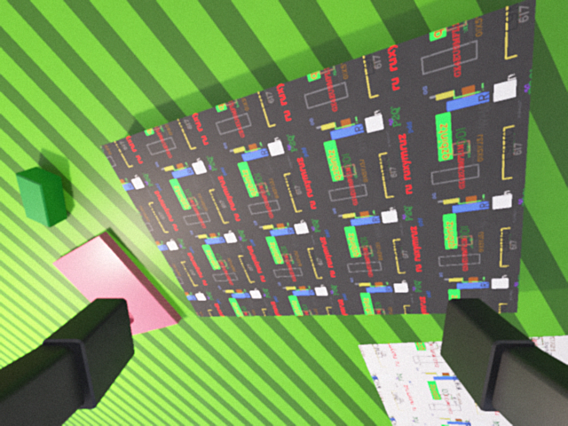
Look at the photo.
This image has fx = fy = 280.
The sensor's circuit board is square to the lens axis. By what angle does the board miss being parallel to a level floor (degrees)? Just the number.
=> 32
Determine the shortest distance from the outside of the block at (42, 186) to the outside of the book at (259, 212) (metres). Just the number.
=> 0.08
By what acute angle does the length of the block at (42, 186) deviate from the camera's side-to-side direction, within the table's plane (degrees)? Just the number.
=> 72
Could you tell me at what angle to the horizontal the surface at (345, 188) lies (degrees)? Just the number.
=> 0
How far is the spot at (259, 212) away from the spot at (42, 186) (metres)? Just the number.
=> 0.19
